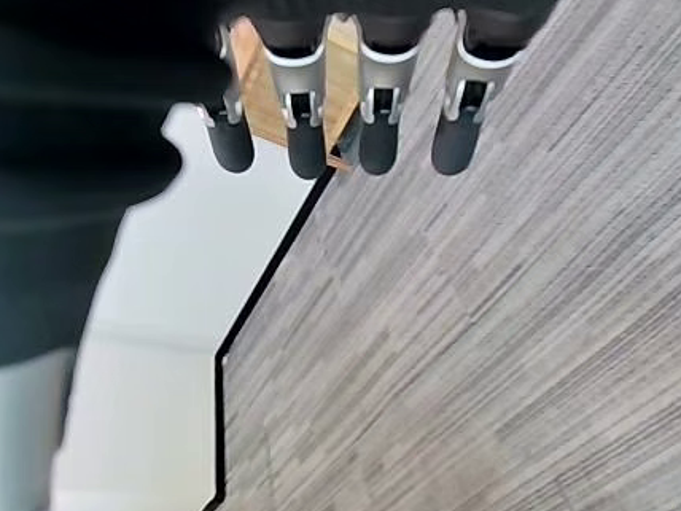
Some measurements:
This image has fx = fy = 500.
Query: 3.5 ft — is the spot at pixel 115,491 closer than that to the camera?
Result: No
Query: How far is the spot at pixel 158,427 from me, looking through this camera? (Unit: feet) Just the number.
Result: 5.9
Query: Tell me which of the spot at pixel 198,253 and the spot at pixel 315,484 sits nearer to the lens.
Result: spot at pixel 315,484
Query: Can you tell if the spot at pixel 549,110 is closer to the camera than the spot at pixel 559,500?
Result: No
Query: Between the spot at pixel 315,484 and the spot at pixel 549,110, how far is it? (Unit: feet) Just the number.
Result: 3.2
Query: Quick check: how far is the spot at pixel 158,427 from the spot at pixel 115,491? (Unit: feet) Just the number.
Result: 0.8
Query: the camera and the spot at pixel 393,285 less than 8 ft apart?
Result: Yes
